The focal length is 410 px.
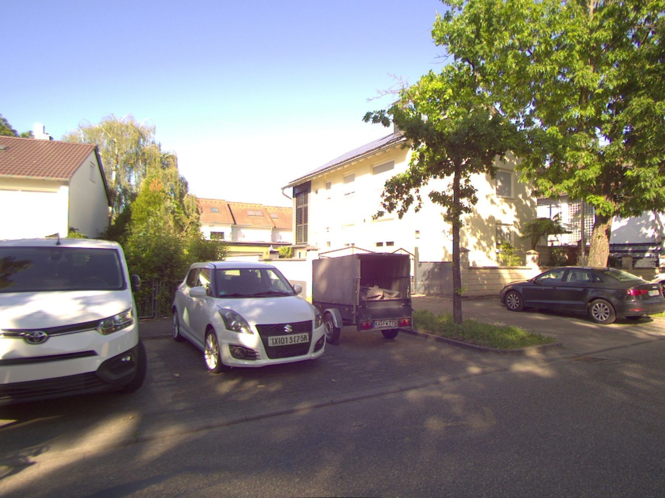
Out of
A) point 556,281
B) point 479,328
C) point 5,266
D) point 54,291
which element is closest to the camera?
point 54,291

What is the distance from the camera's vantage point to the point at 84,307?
4.22m

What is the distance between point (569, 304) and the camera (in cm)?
1127

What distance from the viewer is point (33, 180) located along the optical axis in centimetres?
2089

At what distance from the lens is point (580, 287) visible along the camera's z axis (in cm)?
1098

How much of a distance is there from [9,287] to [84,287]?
670 mm

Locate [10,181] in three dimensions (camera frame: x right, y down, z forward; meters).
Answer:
(-16.01, -3.23, 20.61)

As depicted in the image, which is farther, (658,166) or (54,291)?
(658,166)

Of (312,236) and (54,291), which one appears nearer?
(54,291)

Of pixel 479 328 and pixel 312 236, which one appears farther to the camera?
pixel 312 236

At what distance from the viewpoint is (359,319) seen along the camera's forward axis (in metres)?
7.15

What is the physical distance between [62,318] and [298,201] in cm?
2367

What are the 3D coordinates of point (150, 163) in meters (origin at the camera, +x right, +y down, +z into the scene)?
(-13.67, -6.18, 30.99)

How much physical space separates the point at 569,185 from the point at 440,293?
6.07 m

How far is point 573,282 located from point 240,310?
9.58m

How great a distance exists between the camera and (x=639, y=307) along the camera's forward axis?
1008 cm

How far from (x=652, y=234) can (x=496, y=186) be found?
1654 centimetres

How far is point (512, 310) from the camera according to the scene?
1150 cm

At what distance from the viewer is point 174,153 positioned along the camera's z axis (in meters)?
34.5

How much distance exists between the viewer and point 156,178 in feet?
91.3

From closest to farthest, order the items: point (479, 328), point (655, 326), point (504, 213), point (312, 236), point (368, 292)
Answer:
point (368, 292)
point (479, 328)
point (655, 326)
point (504, 213)
point (312, 236)

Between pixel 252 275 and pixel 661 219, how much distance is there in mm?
33573

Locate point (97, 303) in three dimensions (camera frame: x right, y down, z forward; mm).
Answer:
(-2490, 553, 4367)
